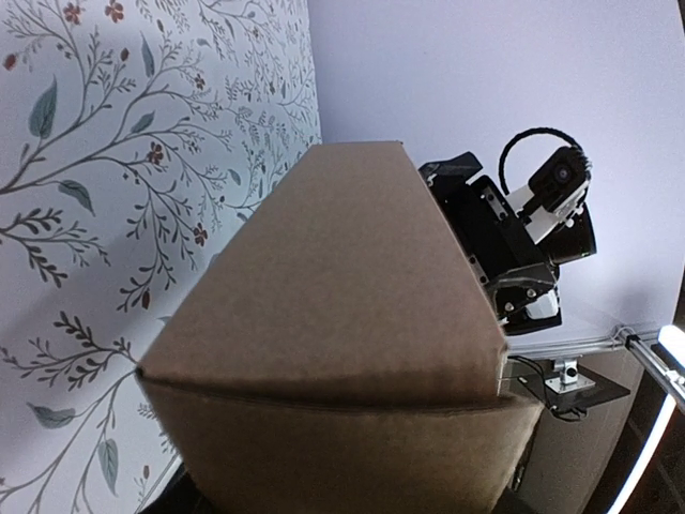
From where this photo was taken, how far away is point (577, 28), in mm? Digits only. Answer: 579
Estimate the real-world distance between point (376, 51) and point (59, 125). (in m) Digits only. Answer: 0.678
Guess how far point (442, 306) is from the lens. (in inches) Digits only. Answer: 2.1
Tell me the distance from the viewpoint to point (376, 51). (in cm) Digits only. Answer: 67.1
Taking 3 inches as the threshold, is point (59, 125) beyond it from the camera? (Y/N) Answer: Y
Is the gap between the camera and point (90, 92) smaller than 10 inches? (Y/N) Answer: Y
